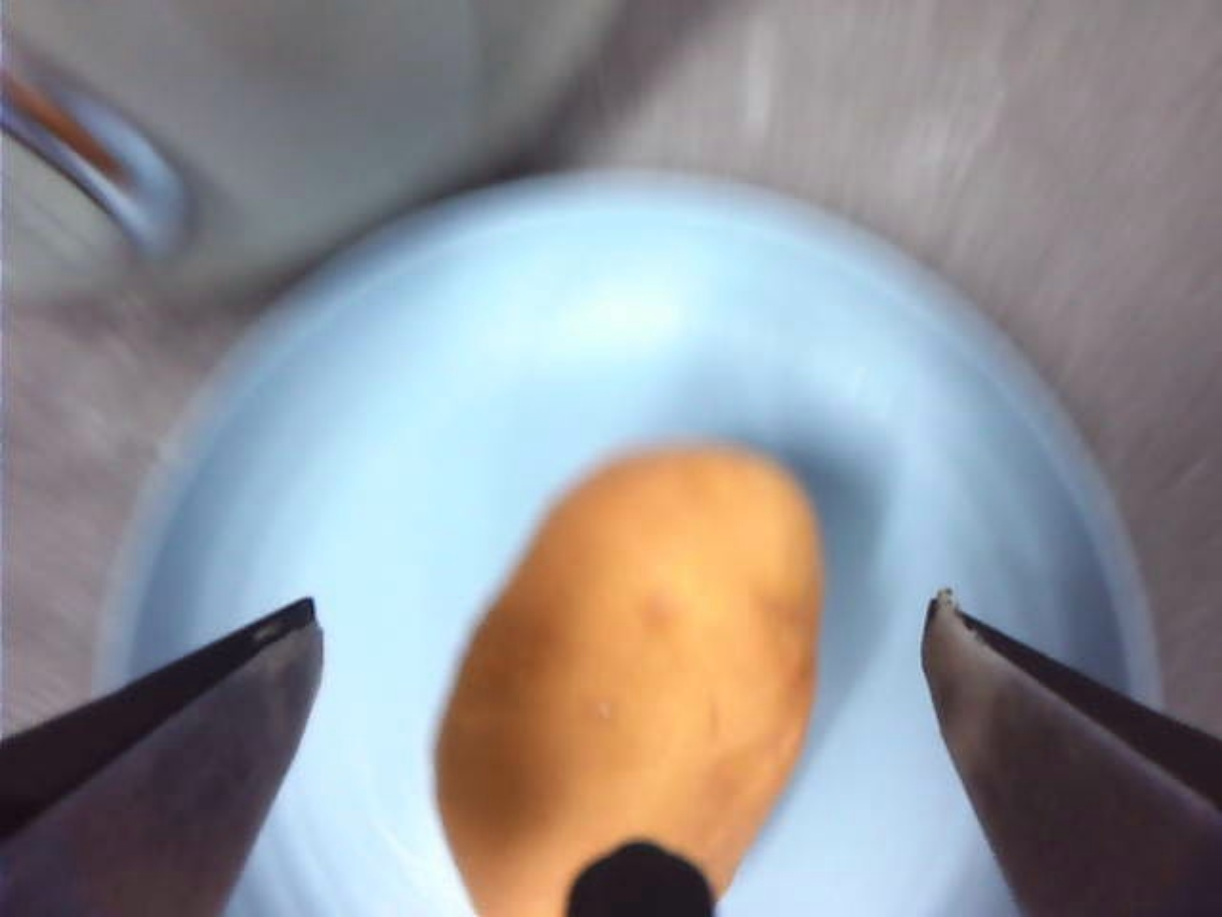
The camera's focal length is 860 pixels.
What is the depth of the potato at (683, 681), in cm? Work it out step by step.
Physical size ≈ 5.9 cm
Opposite edges: (455, 681), (816, 681)
Size in pixels = 816 - 455 = 361 px
Depth = focal length · physical size / size in pixels = 860 · 5.9 / 361 = 14.1 cm
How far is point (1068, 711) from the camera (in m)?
0.090
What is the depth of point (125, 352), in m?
0.221
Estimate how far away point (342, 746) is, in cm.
18.8
